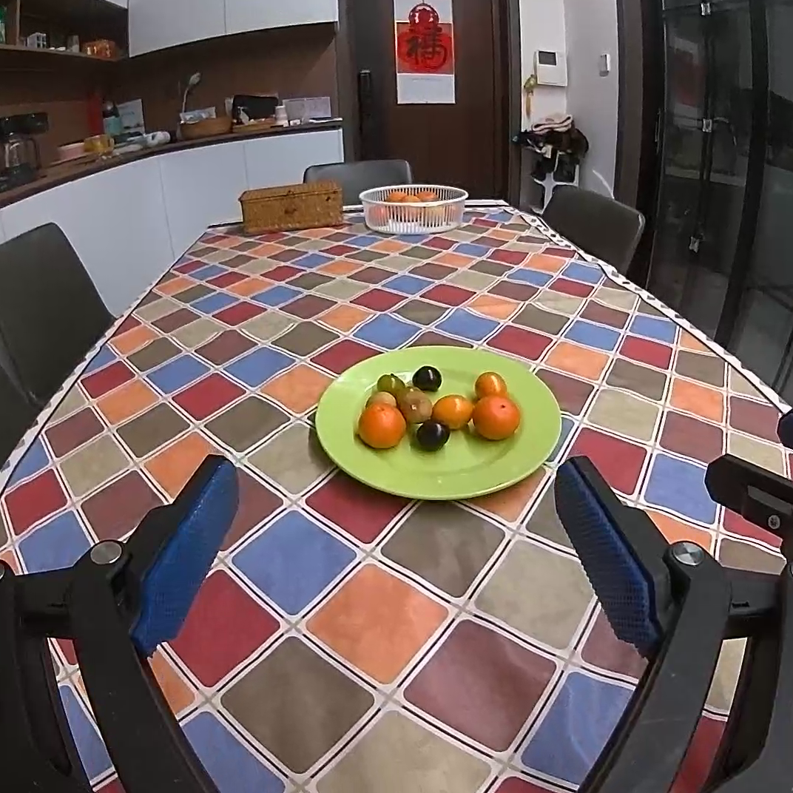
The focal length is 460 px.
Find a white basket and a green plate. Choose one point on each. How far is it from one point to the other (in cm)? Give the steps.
White basket: at (436, 214), depth ≈ 102.7 cm
Green plate: at (469, 468), depth ≈ 35.6 cm
Difference across the image ≈ 39.4 cm
Depth difference = 102.7 − 35.6 = 67.1 cm
Distance = √(difference across the image² + depth difference²) = √(39.4² + 67.1²) = 77.8 cm
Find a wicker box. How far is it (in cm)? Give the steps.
Pixel: (300, 204)
Edges: (241, 212), (341, 202)
Apparent size = √((341 − 241)² + (212 − 202)²) = 100 px
Physical size ≈ 25.0 cm
Depth = focal length × physical size / apparent size = 460 × 25.0 / 100 = 115.0 cm
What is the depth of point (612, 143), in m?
1.85
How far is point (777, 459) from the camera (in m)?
0.32
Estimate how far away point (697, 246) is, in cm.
156.5
